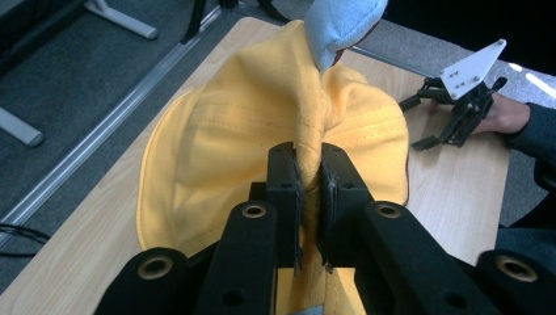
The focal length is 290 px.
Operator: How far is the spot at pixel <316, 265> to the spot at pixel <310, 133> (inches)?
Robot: 1.7 in.
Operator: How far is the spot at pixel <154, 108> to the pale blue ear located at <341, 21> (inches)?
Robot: 52.2 in.
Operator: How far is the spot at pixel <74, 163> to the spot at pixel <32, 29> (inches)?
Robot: 36.4 in.
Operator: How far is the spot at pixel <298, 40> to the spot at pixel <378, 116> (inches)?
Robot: 2.4 in.
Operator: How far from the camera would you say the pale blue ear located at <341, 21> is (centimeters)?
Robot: 9.6 cm.
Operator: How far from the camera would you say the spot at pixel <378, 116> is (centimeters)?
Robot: 14.9 cm.
